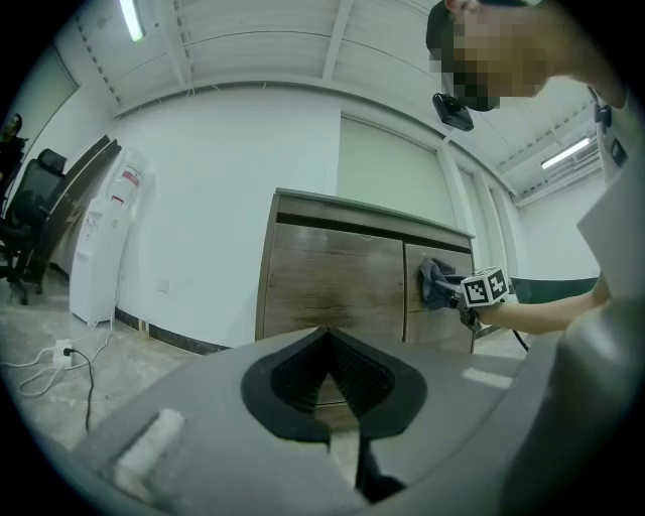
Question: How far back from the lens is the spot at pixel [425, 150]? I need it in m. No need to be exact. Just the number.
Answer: 1.64

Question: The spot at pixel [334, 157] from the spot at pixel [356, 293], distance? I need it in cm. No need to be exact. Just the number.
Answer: 113

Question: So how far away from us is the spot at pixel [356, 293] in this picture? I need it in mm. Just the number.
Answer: 356

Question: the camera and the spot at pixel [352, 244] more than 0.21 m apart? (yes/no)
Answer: Yes

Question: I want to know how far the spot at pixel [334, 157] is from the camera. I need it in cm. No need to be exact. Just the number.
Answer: 109

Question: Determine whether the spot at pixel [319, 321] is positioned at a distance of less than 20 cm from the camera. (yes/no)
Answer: No

